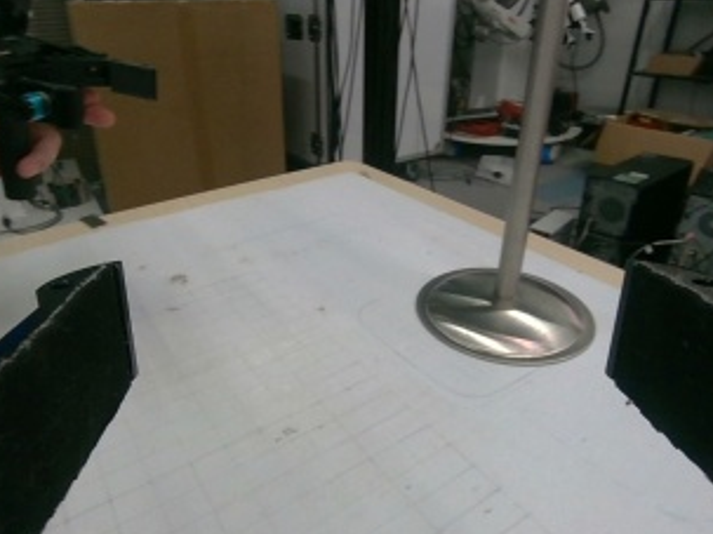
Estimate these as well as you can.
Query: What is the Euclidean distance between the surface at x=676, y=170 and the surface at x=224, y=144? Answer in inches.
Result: Just about 62.0in.
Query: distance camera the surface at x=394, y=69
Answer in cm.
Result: About 153.2cm from the camera.
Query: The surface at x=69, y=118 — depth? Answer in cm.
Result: Roughly 29.7cm from the viewpoint.
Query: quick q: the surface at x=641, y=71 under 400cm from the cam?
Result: yes
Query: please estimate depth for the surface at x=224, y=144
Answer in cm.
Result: Maybe 200.1cm.
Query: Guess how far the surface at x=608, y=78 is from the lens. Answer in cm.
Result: Somewhere near 314.8cm.
